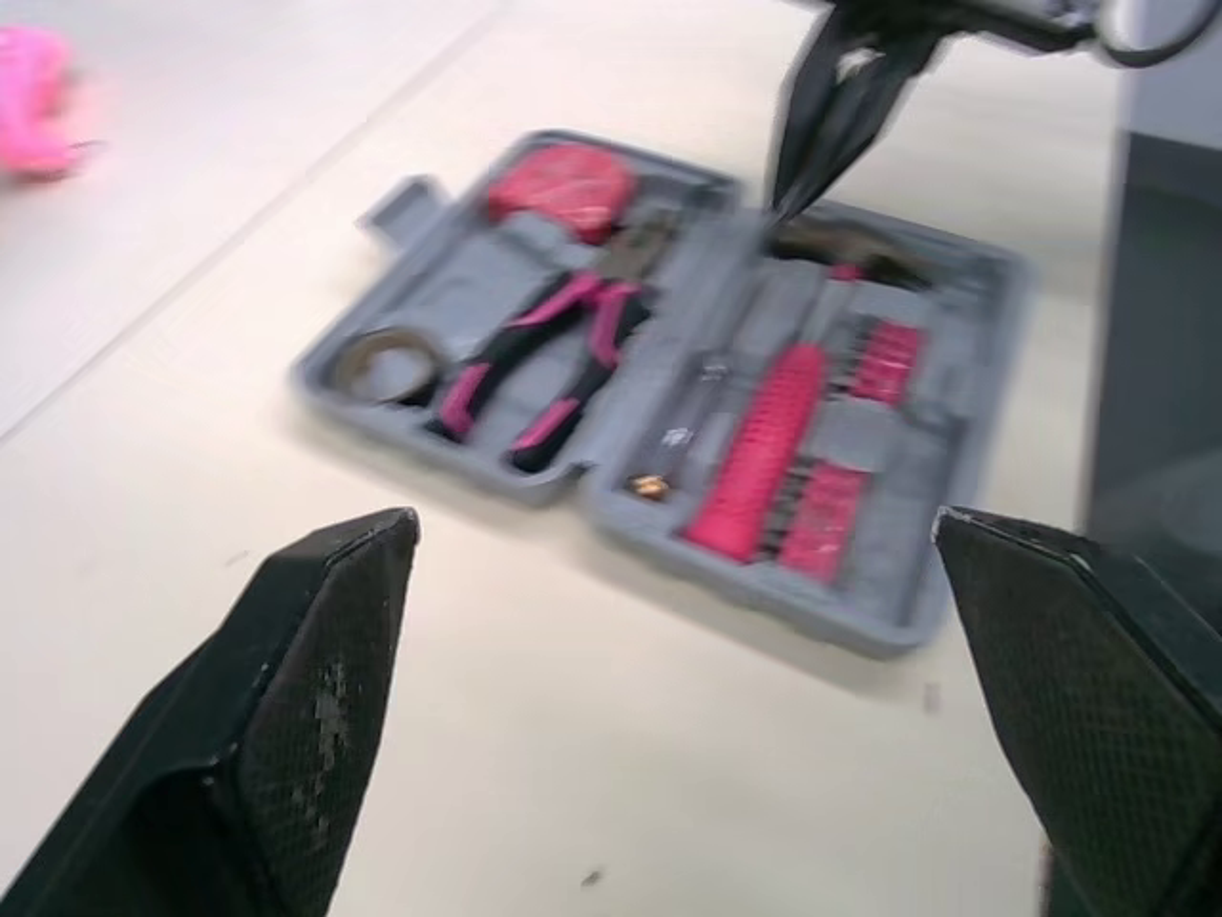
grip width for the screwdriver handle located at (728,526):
2cm
